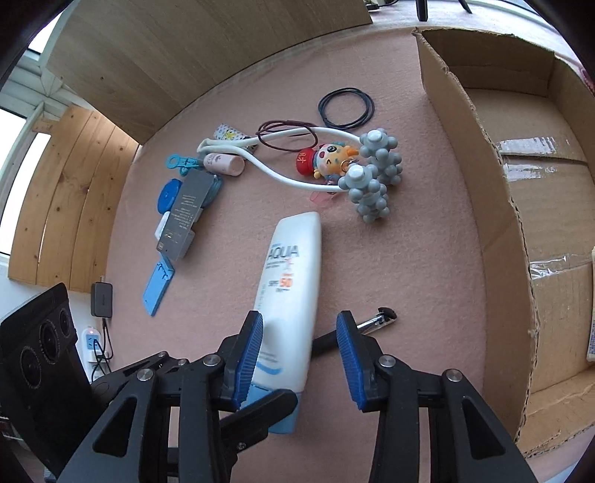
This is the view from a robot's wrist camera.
**Question:** Can you estimate how far the spot at (130, 232) is from the spot at (263, 313) in inches? A rough figure will do.
**Answer:** about 14 inches

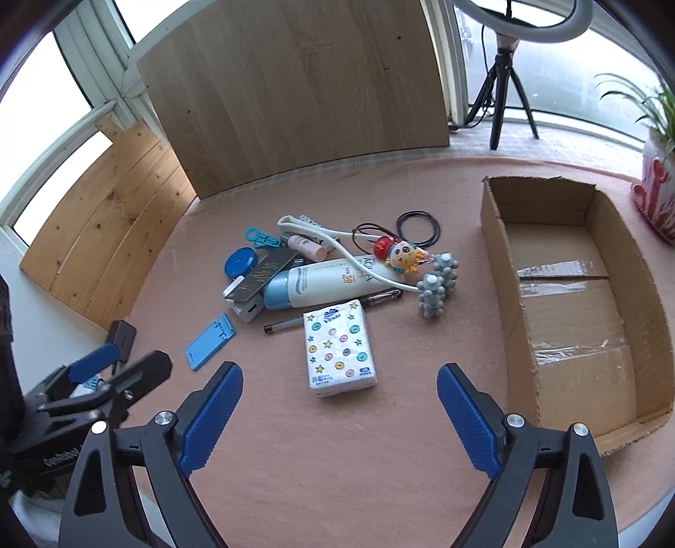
**Question:** Can you estimate how far the spot at (534, 135) is from the spot at (554, 258) in inches? A rough figure will do.
**Answer:** about 14 inches

